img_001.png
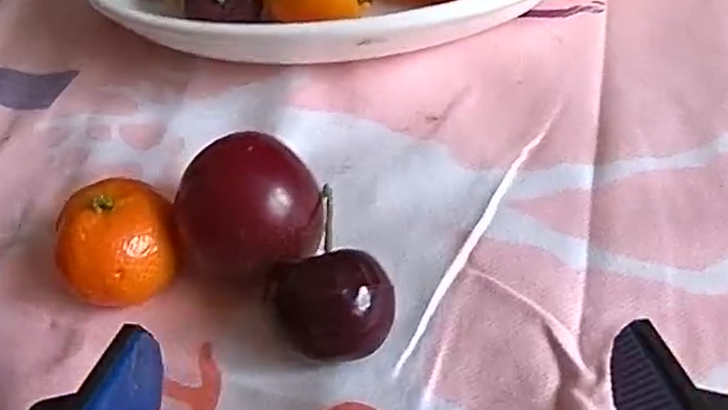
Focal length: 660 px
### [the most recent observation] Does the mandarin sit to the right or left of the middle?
left

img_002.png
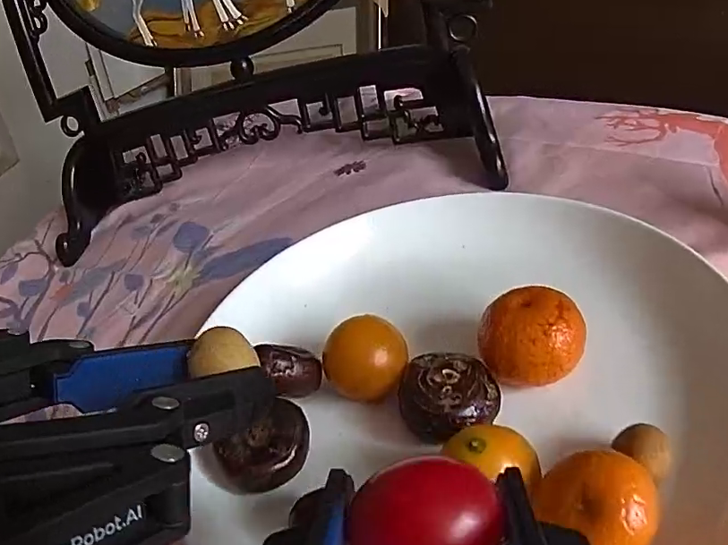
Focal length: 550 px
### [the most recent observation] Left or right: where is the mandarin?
right

